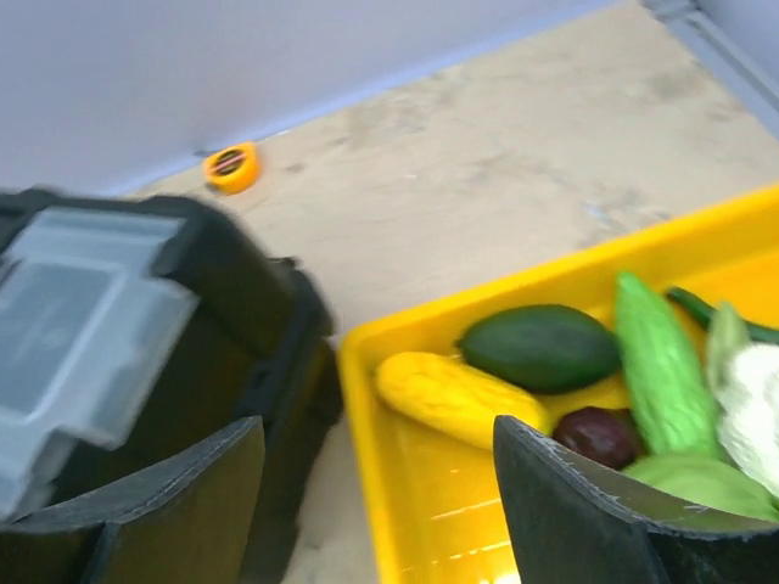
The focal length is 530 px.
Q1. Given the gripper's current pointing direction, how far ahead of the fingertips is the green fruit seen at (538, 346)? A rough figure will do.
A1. 14 cm

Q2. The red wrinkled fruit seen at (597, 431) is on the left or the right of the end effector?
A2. Right

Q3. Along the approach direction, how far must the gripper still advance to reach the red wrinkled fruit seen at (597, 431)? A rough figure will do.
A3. 9 cm

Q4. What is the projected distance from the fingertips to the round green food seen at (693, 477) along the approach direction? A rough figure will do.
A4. 4 cm

